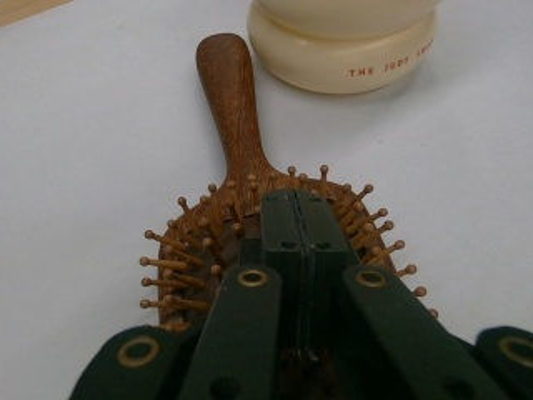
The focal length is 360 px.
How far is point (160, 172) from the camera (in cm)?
17.6
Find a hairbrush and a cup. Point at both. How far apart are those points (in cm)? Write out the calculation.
Hairbrush: at (229, 107), depth ≈ 17.4 cm
Cup: at (342, 50), depth ≈ 16.8 cm
Gap in the image plane ≈ 5.9 cm
Depth gap = 17.4 − 16.8 = 0.6 cm
Distance = √(gap in the image plane² + depth gap²) = √(5.9² + 0.6²) = 5.9 cm
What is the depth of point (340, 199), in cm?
12.3
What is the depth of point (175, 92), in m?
0.208
